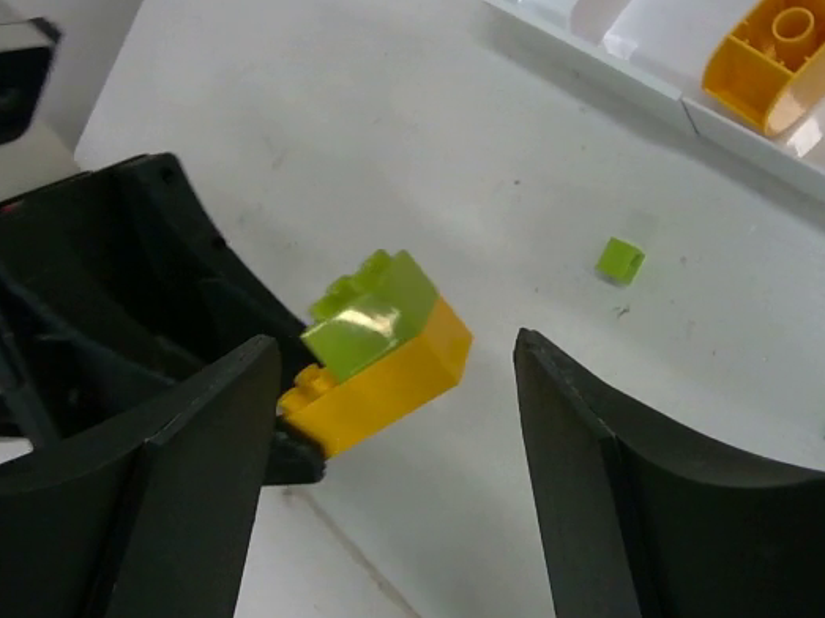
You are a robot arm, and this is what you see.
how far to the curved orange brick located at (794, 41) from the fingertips Around 18.7 cm to the curved orange brick located at (794, 41).
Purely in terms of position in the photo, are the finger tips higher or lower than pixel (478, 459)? In the photo, the finger tips appear higher than pixel (478, 459).
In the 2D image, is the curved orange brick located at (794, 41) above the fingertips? Yes.
